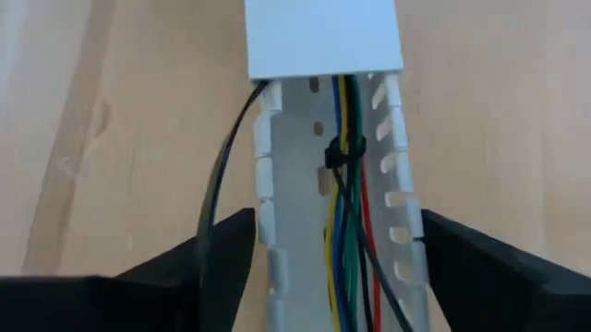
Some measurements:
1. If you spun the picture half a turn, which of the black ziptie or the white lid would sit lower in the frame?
the white lid
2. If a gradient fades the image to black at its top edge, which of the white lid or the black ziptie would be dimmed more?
the white lid
